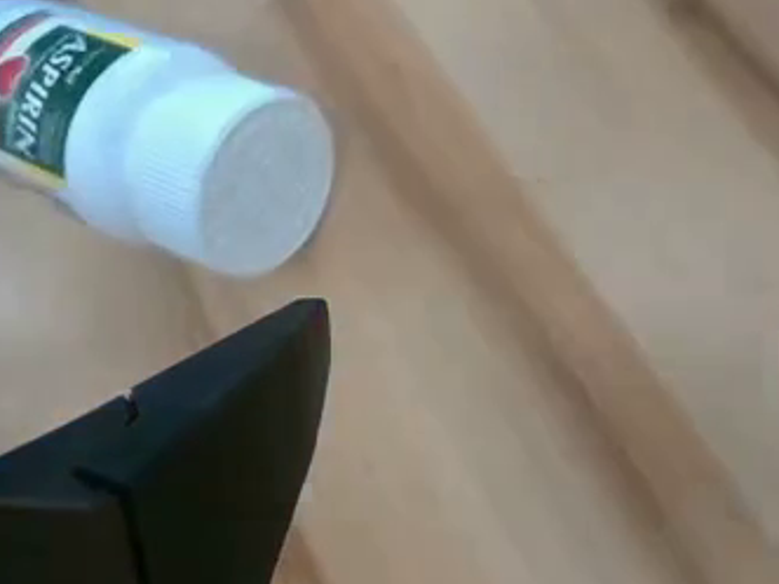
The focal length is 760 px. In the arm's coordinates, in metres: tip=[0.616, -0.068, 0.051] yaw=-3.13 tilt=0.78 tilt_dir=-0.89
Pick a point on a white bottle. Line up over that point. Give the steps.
White bottle: pixel (179, 148)
Spot straight below the gripper: (668, 339)
Offset right in the image ≈ -0.093 m
Offset up in the image ≈ 0.041 m
Image right, in the arm's axes = (cos(yaw), sin(yaw)) = (cos(-3.13), sin(-3.13)) = (-1.000, -0.012)
Image up, in the arm's axes = (-sin(yaw), cos(yaw)) = (0.012, -1.000)
Move = offset right × image right + offset up × image up = -0.093 × (-1.000, -0.012) + 0.041 × (0.012, -1.000) = (0.093, -0.040) m
Target = tip + move = (0.616, -0.068) + (0.093, -0.040) = (0.709, -0.108) m
Length of the move = √(0.093² + (-0.040)²) = 0.101 m
Already lined up (within 0.02 m)? 0.101 ≥ 0.02, so no
